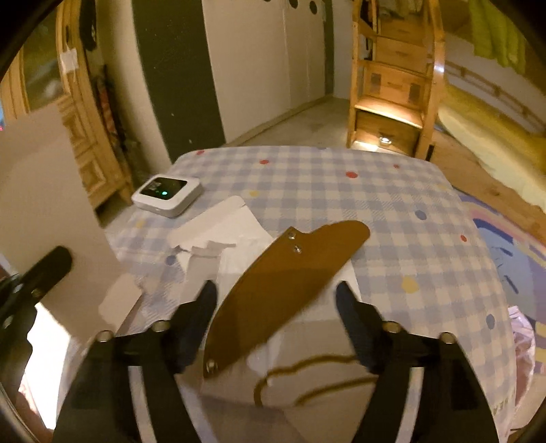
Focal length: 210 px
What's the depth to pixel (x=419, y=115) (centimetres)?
Looks like 92.2 cm.
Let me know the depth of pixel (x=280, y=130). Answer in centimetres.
The depth is 140.7 cm.
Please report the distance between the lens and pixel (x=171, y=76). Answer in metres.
Its depth is about 0.660 m.
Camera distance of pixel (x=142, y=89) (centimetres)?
Around 62.1 cm.
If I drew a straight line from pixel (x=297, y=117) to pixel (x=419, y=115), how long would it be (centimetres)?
Close to 99.8 cm.
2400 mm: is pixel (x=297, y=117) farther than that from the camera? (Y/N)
N
